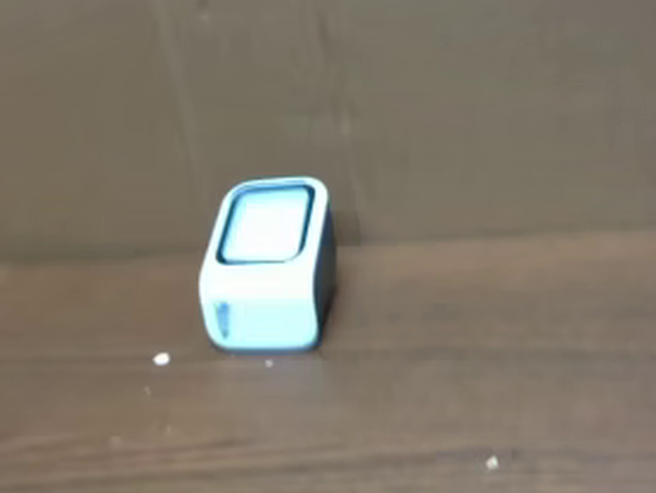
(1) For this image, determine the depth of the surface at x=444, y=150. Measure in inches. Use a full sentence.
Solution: Measured from the camera, the surface at x=444, y=150 is 25.8 inches away.
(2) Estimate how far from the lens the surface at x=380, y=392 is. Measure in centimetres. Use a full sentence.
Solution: The surface at x=380, y=392 is at a depth of 51.9 centimetres.
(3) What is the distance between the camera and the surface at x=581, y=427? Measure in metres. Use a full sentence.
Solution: Measured from the camera, the surface at x=581, y=427 is 0.457 metres away.
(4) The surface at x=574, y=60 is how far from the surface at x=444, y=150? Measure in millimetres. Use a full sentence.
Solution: A straight line from the surface at x=444, y=150 to the surface at x=574, y=60 would be 123 millimetres long.
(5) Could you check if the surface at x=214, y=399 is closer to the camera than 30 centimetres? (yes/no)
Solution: No.
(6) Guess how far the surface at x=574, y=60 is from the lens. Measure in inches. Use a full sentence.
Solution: From the lens, the surface at x=574, y=60 is about 23.4 inches away.
